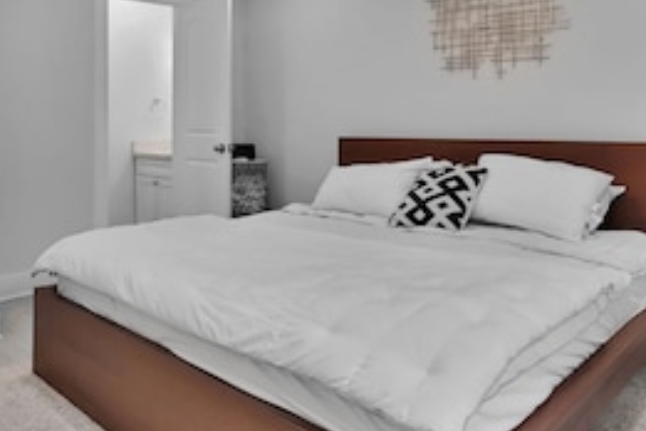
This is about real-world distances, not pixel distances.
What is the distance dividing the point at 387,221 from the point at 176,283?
145 centimetres

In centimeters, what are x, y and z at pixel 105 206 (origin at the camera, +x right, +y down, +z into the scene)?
(-154, -10, 424)

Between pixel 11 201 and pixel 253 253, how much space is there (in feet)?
7.55

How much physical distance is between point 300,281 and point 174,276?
430 mm

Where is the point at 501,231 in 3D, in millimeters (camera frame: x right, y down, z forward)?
(832, 43, 2886)

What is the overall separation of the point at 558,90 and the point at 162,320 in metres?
2.38

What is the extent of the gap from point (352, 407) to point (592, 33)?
244cm

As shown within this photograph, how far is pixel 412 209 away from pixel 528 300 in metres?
1.29

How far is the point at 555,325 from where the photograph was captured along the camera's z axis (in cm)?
181

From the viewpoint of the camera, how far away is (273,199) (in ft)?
16.0

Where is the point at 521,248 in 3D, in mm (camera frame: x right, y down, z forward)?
(841, 112, 2639)

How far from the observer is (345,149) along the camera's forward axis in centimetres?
414

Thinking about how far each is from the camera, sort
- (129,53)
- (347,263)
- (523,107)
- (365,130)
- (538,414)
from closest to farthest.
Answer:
(538,414) → (347,263) → (523,107) → (365,130) → (129,53)

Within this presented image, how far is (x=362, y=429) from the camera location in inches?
59.6

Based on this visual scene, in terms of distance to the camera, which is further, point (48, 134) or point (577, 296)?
point (48, 134)

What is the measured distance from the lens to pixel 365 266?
2.24 meters

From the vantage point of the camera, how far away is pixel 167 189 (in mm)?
5095

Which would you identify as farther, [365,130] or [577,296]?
[365,130]

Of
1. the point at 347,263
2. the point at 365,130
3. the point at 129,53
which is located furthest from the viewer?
the point at 129,53

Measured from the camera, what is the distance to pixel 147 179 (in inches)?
213

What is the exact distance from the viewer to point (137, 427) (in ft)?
7.14

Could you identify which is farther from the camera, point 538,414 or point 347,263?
point 347,263

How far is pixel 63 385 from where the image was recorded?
2582 millimetres
